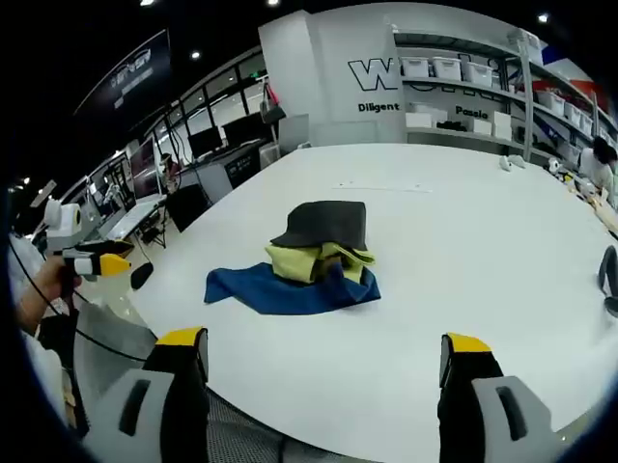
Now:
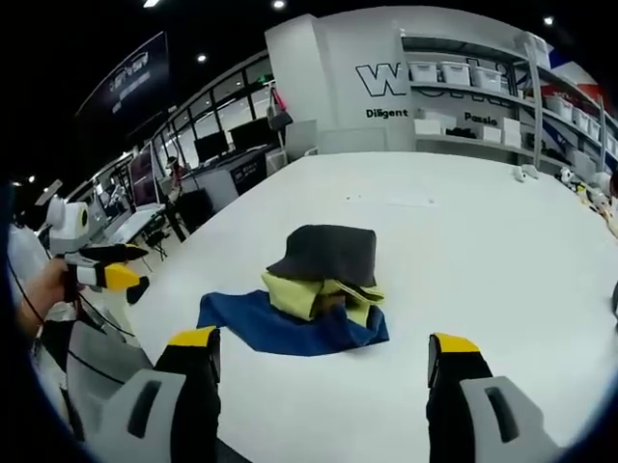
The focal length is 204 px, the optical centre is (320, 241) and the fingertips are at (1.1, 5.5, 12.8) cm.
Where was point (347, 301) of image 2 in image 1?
[343, 262]
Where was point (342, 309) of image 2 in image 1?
[339, 268]
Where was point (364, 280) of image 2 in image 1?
[357, 244]
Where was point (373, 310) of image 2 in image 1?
[365, 270]
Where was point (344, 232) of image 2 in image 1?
[338, 205]
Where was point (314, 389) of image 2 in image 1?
[316, 343]
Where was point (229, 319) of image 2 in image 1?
[235, 290]
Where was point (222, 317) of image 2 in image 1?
[228, 288]
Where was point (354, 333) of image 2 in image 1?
[350, 288]
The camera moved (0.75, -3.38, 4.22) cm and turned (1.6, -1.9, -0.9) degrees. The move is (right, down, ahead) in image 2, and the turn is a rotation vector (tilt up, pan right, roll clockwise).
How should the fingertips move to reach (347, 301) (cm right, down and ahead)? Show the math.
Match in image 1: (343, 262)
Lens distortion: small
Without the rotation = (343, 262) rotated by (-1.6, 1.9, 0.9) degrees = (350, 268)
Parallax in y = 268 − 301 = -33 px
Pixels from centre = 268 − 241 = 27 px
Depth = (focal length × move down − pixels from centre × move ahead) / parallax = (204 × (-3.38) − 27 × 4.22) / (-33) = (-689.52 − 113.94) / (-33) = -803.46 / (-33) = 24.3 cm
Right of the camera ≈ 3.4 cm
Down from the camera ≈ 7.5 cm
Offset = (right, down, depth) − fingertips = (3.4, 7.5, 24.3) − (1.1, 5.5, 12.8) = (2.3, 2.0, 11.5) cm
Between the fingers? no
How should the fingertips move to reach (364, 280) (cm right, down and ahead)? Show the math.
Match in image 1: (357, 244)
Lens distortion: small
Without the rotation = (357, 244) rotated by (-1.6, 1.9, 0.9) degrees = (364, 250)
Parallax in y = 250 − 280 = -30 px
Pixels from centre = 250 − 241 = 9 px
Depth = (focal length × move down − pixels from centre × move ahead) / parallax = (204 × (-3.38) − 9 × 4.22) / (-30) = (-689.52 − 37.98) / (-30) = -727.5 / (-30) = 24.2 cm
Right of the camera ≈ 5.4 cm
Down from the camera ≈ 4.8 cm
Offset = (right, down, depth) − fingertips = (5.4, 4.8, 24.2) − (1.1, 5.5, 12.8) = (4.3, -0.7, 11.4) cm
Between the fingers? no
